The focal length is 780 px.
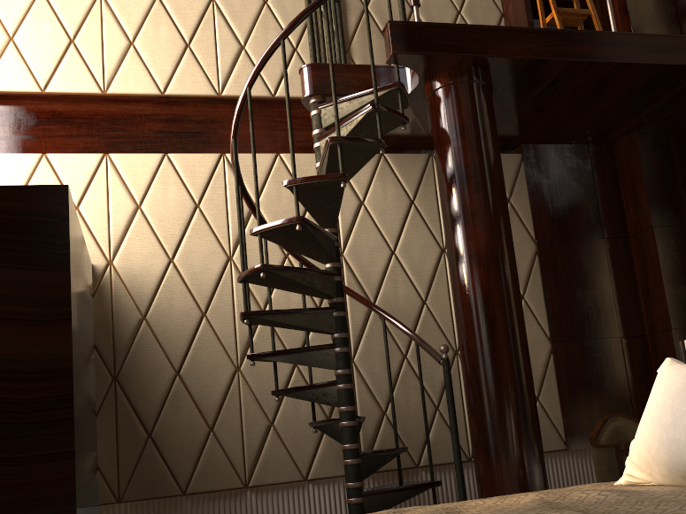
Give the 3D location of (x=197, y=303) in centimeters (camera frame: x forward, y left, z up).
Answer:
(408, 75, -24)

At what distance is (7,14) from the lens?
4.21 m

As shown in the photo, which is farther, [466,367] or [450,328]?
[450,328]

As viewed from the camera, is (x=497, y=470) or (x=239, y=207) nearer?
(x=497, y=470)

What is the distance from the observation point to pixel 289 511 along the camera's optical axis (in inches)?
155

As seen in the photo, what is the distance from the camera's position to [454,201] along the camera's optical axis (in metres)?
3.58

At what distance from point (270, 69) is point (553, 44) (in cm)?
161

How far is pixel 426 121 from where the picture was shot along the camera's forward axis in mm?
4276

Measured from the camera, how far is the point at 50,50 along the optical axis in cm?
421

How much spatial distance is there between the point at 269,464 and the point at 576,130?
8.52ft

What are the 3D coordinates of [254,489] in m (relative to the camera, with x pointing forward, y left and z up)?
(3.92, 0.44, -1.16)

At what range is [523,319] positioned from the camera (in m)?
3.49

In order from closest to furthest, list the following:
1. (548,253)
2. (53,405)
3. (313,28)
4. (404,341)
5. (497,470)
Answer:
(53,405)
(497,470)
(313,28)
(404,341)
(548,253)

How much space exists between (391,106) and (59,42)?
182 centimetres

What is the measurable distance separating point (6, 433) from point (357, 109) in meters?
2.09

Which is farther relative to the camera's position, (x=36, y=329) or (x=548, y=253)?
(x=548, y=253)

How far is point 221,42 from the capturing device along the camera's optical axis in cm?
445

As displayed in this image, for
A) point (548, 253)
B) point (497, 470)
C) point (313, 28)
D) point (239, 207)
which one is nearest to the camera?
point (497, 470)

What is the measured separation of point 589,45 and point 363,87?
1104 mm

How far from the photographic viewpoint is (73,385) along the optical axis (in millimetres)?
2683

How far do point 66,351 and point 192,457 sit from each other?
136cm

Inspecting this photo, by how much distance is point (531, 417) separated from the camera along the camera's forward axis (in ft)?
11.0

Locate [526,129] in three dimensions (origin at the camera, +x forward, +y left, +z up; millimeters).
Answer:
(4530, -1063, 738)
